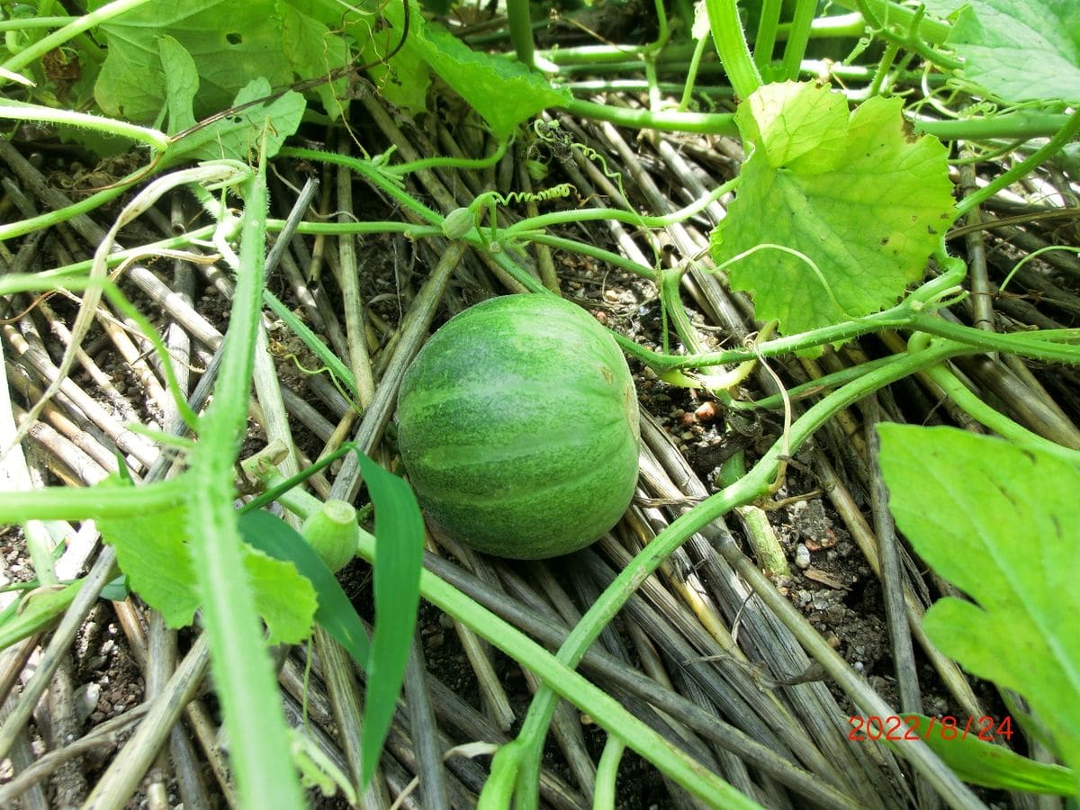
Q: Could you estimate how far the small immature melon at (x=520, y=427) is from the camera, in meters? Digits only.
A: 0.388
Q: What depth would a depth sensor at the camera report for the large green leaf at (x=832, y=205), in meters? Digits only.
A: 0.455
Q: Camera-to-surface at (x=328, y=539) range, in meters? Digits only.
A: 0.329
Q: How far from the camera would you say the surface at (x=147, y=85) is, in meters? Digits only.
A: 0.488
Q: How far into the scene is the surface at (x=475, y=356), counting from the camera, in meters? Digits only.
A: 0.403
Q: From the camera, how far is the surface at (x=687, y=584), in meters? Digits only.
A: 0.421
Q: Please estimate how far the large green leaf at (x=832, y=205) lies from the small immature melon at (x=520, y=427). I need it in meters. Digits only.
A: 0.173
